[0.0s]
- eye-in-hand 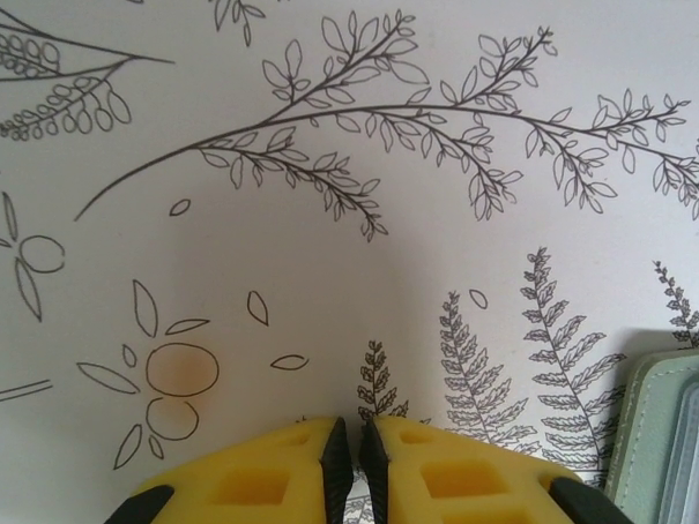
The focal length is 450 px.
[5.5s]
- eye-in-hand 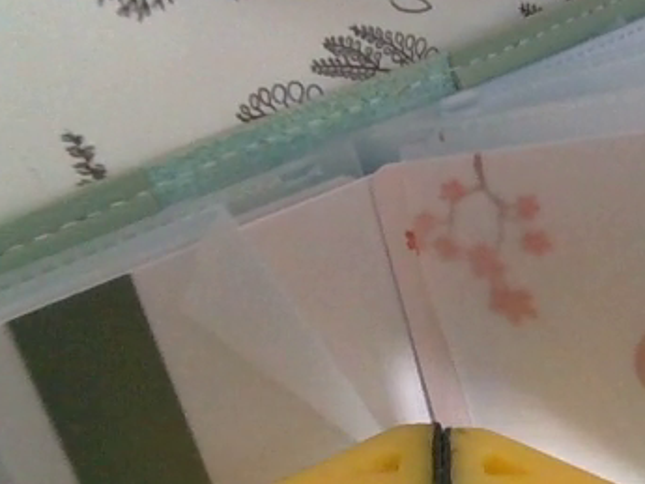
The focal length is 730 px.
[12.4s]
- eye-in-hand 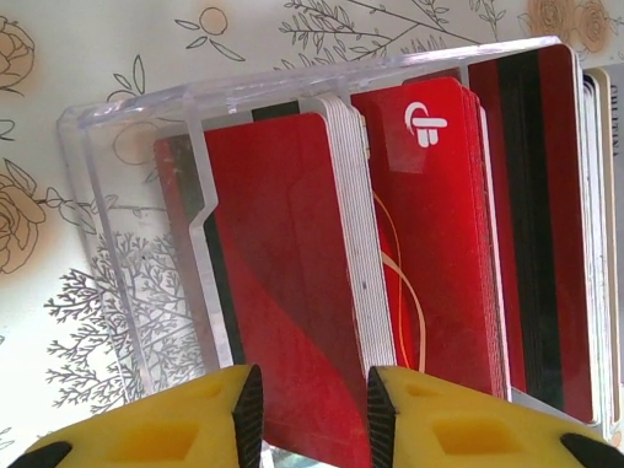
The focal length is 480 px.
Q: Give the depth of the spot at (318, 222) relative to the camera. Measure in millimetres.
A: 101 millimetres
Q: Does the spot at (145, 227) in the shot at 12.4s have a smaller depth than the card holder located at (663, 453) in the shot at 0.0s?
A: No
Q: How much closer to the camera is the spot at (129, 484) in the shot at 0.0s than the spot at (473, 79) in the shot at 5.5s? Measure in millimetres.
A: 21 millimetres
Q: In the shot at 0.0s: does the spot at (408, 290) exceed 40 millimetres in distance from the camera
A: Yes
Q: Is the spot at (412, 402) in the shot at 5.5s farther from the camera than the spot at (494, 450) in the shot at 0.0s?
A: Yes
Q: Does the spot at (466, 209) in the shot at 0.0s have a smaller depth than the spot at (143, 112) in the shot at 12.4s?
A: Yes
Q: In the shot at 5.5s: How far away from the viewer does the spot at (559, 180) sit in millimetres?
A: 81 millimetres
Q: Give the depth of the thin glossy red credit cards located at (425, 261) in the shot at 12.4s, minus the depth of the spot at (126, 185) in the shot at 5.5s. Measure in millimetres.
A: 26 millimetres
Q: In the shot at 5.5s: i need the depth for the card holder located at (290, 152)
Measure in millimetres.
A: 100 millimetres
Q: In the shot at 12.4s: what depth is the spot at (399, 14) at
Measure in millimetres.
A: 176 millimetres
